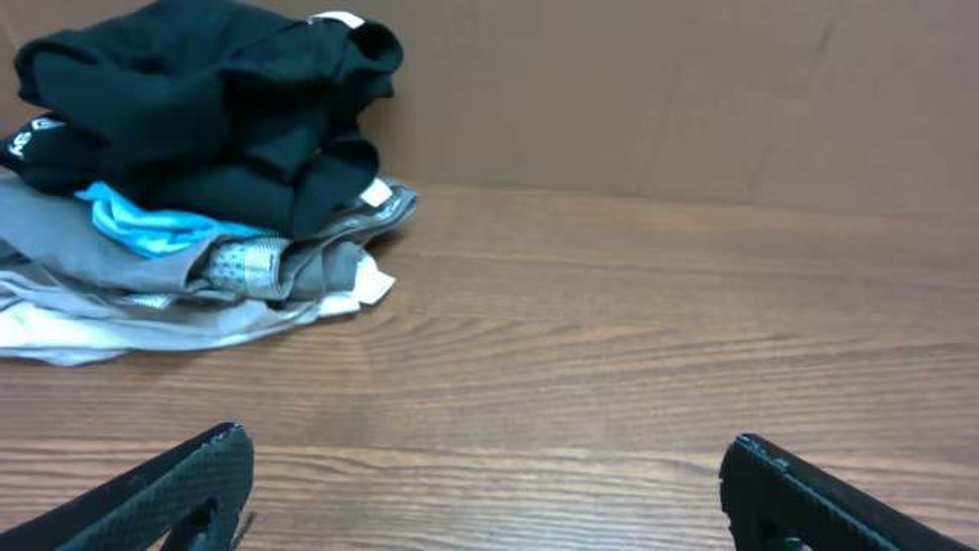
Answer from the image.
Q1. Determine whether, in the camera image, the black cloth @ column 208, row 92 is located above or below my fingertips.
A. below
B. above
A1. B. above

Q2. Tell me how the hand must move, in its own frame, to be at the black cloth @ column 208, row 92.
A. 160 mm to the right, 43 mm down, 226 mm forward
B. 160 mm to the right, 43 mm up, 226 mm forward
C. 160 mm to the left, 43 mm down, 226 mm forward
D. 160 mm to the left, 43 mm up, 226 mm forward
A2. D. 160 mm to the left, 43 mm up, 226 mm forward

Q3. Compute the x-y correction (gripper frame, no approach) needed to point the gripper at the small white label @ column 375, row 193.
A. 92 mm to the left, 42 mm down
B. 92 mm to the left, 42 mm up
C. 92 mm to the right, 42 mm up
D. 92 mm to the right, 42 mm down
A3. A. 92 mm to the left, 42 mm down

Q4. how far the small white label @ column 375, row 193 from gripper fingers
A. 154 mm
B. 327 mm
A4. B. 327 mm

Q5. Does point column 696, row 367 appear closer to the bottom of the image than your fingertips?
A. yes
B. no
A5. B. no

